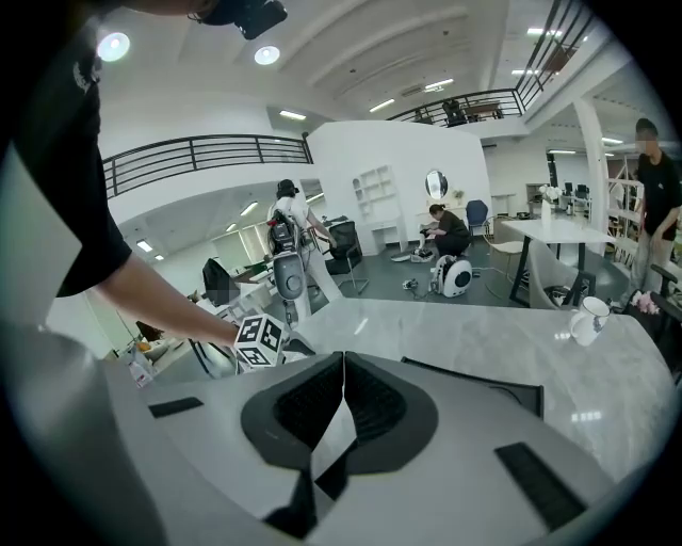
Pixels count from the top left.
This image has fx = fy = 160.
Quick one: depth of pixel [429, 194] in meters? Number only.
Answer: 2.95
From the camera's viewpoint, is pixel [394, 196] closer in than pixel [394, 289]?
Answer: no
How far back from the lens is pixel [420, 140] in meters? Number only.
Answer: 2.54
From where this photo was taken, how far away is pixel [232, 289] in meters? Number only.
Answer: 1.25
